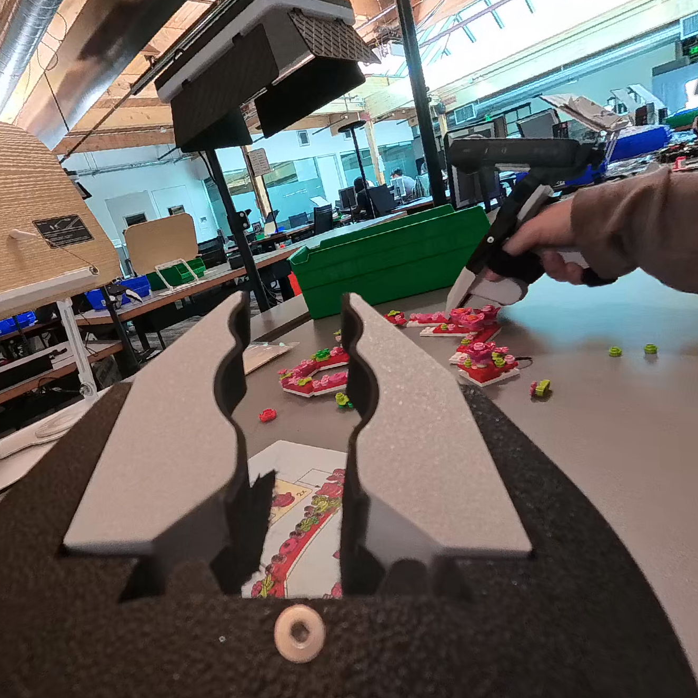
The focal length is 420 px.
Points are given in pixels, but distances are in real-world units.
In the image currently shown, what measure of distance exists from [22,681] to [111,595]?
0.040 feet

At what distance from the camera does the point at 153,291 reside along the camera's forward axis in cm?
216.2

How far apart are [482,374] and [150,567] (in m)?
0.304

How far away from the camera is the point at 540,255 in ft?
1.373

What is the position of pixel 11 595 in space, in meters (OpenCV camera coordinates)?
(-0.045, 0.033, 0.052)

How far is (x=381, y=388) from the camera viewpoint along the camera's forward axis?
0.311 ft

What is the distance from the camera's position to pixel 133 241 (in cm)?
179.1

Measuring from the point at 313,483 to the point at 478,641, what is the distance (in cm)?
22.2

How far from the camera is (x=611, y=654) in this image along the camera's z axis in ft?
0.188

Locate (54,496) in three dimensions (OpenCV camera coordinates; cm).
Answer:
(-4.8, 2.4, 6.4)

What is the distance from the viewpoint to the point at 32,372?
55.87 inches

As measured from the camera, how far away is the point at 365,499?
7.2cm

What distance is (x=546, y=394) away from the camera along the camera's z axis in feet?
1.014

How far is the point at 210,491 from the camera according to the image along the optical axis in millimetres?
68

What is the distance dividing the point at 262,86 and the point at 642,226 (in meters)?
0.447

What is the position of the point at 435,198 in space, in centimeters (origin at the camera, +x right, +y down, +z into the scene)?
(31.5, -58.4, 167.2)
